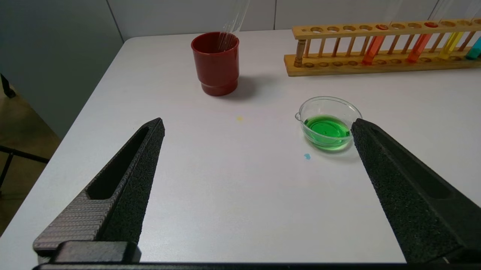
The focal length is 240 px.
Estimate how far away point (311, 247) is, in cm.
26.7
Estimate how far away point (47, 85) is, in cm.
77.5
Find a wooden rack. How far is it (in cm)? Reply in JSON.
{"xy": [306, 64], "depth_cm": 49.7}
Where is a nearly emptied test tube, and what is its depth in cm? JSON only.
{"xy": [436, 13], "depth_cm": 61.8}
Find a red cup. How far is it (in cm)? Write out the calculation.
Pixel: (216, 64)
Edges: (214, 32), (214, 95)
Apparent size = 95 - 32 = 63 px
Real size ≈ 11.4 cm
Distance from the camera = focal length · real size / apparent size = 240 · 11.4 / 63 = 43.4 cm
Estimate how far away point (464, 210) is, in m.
0.070
